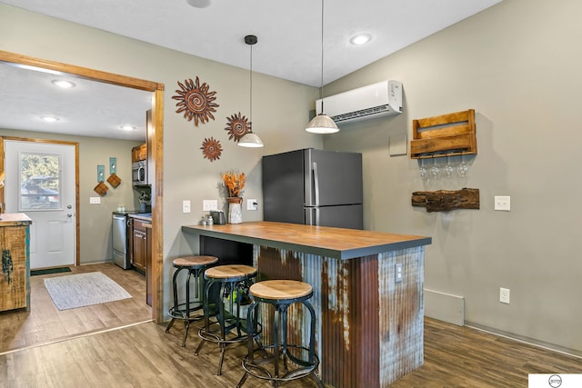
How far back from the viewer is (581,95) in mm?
2391

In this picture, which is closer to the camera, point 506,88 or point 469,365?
point 469,365

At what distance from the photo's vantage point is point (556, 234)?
2.51 metres

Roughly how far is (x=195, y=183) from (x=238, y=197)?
18.8 inches

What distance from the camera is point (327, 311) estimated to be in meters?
2.12

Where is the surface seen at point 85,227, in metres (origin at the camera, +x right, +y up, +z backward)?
(-3.77, -0.62, -6.23)

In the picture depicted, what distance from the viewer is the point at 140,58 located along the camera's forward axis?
3.11 m

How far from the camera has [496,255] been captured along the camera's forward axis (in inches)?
112

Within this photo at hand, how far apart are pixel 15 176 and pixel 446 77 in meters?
6.61

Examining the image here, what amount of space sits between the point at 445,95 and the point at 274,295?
2491mm

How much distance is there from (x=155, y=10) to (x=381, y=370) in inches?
119

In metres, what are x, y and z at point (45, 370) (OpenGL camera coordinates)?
(-1.67, -1.20, -2.31)

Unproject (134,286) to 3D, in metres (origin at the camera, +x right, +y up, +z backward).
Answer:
(-2.11, -1.25, -4.58)

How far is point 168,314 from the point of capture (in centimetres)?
323

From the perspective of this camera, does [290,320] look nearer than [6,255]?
Yes

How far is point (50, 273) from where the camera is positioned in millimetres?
5426

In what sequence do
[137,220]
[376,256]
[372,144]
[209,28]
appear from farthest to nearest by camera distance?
[137,220]
[372,144]
[209,28]
[376,256]

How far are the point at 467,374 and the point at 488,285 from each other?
3.20ft

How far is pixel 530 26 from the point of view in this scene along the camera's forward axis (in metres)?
2.62

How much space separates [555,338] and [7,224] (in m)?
5.00

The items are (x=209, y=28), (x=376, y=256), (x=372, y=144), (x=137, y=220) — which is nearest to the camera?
(x=376, y=256)

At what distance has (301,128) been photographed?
4.39 metres
